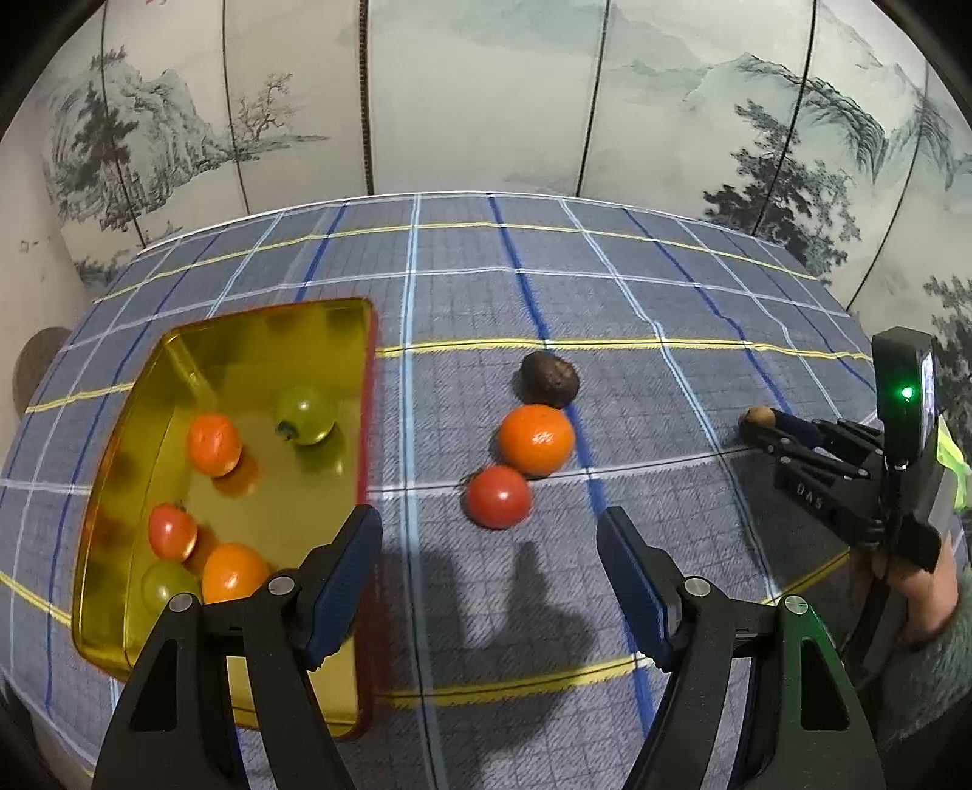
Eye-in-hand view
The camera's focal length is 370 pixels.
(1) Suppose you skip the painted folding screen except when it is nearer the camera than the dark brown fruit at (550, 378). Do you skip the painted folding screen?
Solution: yes
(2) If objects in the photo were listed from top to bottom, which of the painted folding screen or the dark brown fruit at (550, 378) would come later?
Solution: the dark brown fruit
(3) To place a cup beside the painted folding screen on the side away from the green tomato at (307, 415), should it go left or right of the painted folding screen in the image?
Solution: right
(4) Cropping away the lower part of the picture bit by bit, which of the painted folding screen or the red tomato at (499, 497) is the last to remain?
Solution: the painted folding screen
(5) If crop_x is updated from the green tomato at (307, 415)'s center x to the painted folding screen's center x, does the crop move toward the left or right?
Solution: right
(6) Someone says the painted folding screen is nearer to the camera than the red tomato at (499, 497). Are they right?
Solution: no
